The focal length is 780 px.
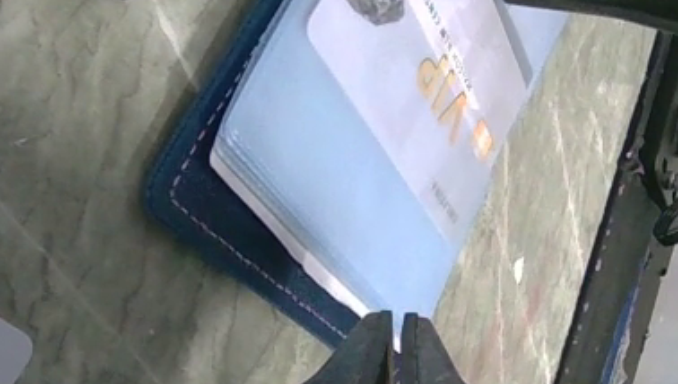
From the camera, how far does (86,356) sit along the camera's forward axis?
0.427 ft

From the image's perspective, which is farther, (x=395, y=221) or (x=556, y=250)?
(x=556, y=250)

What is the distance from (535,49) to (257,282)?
4.77 inches

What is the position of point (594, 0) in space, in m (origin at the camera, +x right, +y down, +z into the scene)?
(0.063, -0.047, 0.186)

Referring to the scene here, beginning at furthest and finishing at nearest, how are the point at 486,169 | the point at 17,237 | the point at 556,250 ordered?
the point at 556,250 → the point at 486,169 → the point at 17,237

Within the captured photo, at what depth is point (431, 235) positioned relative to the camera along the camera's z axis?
7.79 inches

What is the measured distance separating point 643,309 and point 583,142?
0.486 feet

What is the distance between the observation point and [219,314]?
154 millimetres

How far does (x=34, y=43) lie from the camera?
116 mm

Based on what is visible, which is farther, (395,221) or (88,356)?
(395,221)

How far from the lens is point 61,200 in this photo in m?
0.123

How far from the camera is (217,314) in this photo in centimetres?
15.3

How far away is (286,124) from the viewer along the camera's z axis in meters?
0.147

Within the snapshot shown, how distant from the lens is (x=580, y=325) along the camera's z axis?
337 mm

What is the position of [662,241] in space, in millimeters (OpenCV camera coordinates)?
(164, 25, 376)

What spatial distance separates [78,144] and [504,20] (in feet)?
0.405

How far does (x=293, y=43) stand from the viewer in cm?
14.4

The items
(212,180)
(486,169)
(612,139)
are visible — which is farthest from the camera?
(612,139)

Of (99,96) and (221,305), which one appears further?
(221,305)

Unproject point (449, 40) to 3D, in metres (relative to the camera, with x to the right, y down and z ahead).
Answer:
(0.027, -0.036, 0.185)

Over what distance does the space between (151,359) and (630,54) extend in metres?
0.269

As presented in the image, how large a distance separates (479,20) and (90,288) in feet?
0.380

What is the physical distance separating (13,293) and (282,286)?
5.5cm
